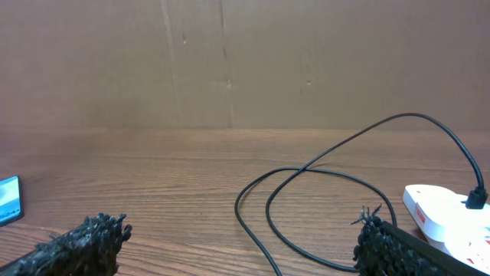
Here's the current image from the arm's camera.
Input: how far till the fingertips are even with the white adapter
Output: Approx. 4.9 inches.
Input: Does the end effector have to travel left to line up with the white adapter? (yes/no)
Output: no
